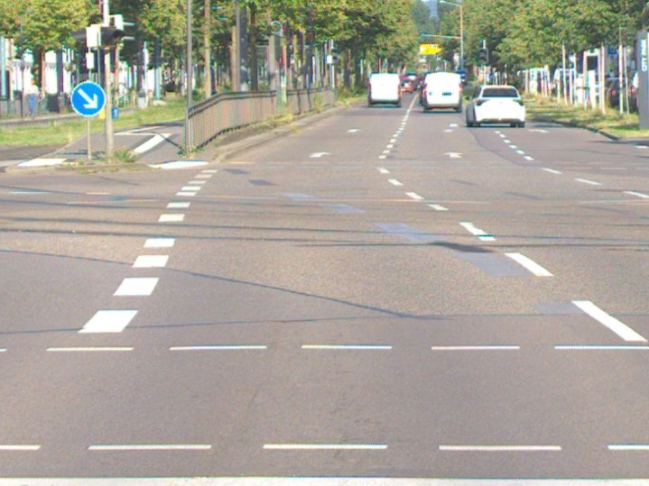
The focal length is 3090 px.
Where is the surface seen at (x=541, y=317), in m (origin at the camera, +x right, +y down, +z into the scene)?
(1.35, 0.46, 19.21)

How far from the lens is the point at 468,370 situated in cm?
1623

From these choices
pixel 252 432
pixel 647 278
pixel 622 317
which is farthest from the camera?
pixel 647 278

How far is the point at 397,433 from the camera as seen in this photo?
13414 millimetres

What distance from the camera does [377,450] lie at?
12.9 meters

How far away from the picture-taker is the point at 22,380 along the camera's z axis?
51.4ft

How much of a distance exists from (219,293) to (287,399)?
689 cm

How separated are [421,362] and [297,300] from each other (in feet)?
14.3

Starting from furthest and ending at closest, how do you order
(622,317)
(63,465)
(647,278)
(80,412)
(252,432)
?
1. (647,278)
2. (622,317)
3. (80,412)
4. (252,432)
5. (63,465)

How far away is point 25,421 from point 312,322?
5250mm

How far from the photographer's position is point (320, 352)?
17.1m

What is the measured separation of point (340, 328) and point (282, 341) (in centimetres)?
69

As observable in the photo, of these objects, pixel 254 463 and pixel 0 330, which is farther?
pixel 0 330

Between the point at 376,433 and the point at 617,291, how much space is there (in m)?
8.18

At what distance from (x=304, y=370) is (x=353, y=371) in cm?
30

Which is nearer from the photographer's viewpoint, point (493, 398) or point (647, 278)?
point (493, 398)

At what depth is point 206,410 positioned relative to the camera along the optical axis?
14.3 m

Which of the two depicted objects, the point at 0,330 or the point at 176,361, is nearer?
the point at 176,361

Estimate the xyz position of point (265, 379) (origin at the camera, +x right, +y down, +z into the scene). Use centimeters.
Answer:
(-29, 68, 1565)

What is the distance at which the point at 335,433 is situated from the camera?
13.5 meters

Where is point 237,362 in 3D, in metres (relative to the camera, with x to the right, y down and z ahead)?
(-0.47, 0.63, 16.61)

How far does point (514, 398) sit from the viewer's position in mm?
14801

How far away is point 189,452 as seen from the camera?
1279cm
